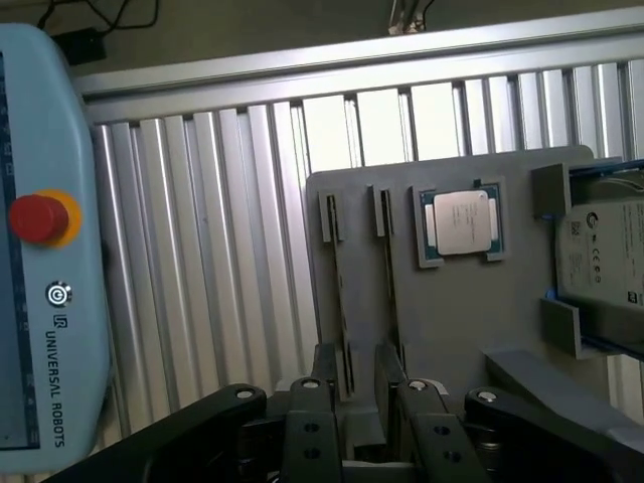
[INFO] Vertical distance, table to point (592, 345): 36 mm
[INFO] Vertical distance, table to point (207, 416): 204 mm
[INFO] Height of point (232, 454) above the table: 199 mm
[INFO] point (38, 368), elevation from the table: 42 mm
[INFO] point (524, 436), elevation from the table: 202 mm
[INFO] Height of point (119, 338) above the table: 0 mm
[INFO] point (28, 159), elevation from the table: 48 mm
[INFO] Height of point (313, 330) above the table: 0 mm
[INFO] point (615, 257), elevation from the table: 64 mm
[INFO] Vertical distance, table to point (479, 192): 19 mm
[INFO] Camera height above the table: 294 mm
